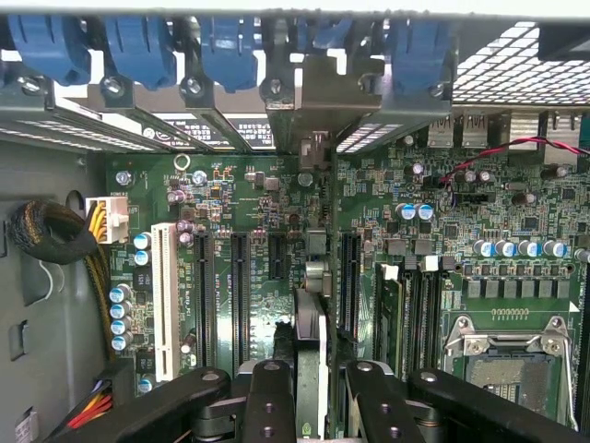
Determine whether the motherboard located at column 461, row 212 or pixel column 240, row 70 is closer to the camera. Pixel column 240, row 70.
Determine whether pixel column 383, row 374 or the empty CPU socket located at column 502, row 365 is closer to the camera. Pixel column 383, row 374.
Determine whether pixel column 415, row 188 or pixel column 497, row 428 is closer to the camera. Pixel column 497, row 428.
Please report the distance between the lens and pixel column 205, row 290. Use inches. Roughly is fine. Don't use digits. Eight inches.
